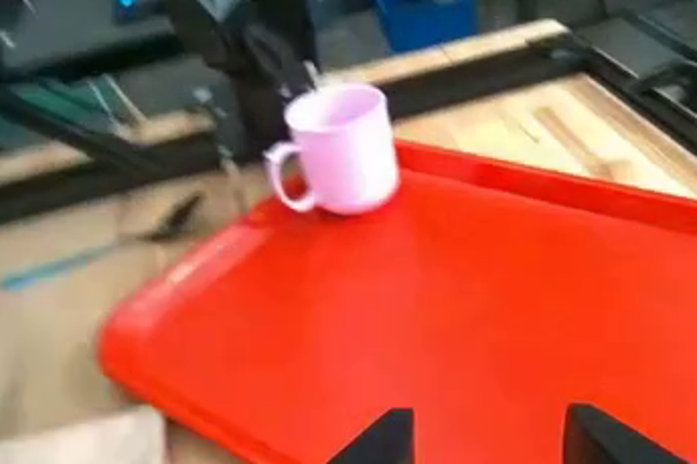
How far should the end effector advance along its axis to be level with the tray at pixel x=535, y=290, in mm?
About 369 mm
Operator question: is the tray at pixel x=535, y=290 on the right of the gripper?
Yes
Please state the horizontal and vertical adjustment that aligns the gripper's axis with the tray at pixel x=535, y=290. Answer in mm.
Right: 72 mm, then down: 95 mm
